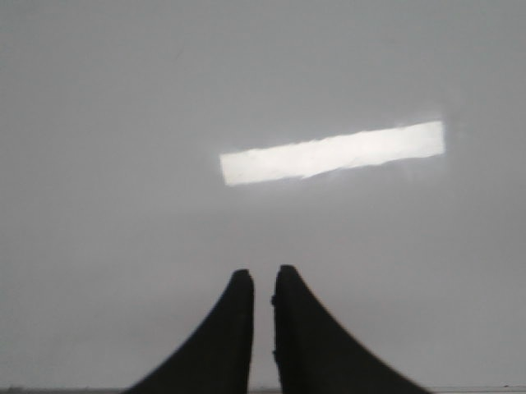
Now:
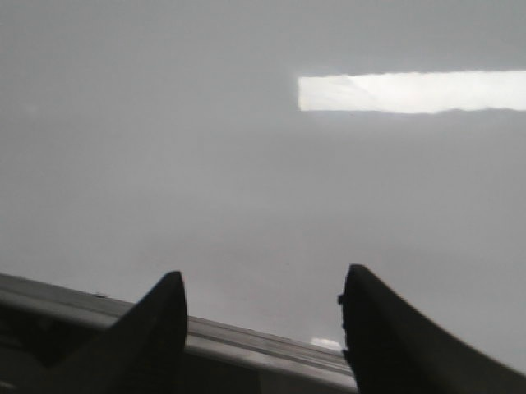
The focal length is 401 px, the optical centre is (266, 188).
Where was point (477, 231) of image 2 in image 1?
[356, 254]
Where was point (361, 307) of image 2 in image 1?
on the gripper
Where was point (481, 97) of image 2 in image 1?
[334, 146]
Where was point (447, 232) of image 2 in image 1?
[332, 261]
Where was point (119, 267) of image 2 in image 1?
[31, 367]
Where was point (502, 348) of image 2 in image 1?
[398, 353]
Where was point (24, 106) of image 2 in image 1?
out of view
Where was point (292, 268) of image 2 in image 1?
hidden
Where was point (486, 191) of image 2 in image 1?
[354, 220]
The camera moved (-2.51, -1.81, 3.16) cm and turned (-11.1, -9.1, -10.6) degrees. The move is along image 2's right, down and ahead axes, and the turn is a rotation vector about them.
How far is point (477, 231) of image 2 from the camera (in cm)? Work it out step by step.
Same point in image 1: (356, 254)
Lens distortion: small
Corrected for the turn = (356, 254) rotated by (11.1, 9.1, 10.6) degrees = (416, 199)
Parallax in x = 416 - 477 = -61 px
Pixels from centre = 416 - 266 = 150 px
Depth = (focal length × move right - pixels from centre × move ahead) / parallax = (401 × (-2.51) - 150 × 3.16) / (-61) = (-1006.51 - 474) / (-61) = -1480.51 / (-61) = 24.3 cm
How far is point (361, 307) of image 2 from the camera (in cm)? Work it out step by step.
Same point in image 1: it moves with the camera, so can't triangulate
Depth by eye ≈ 9.8 cm
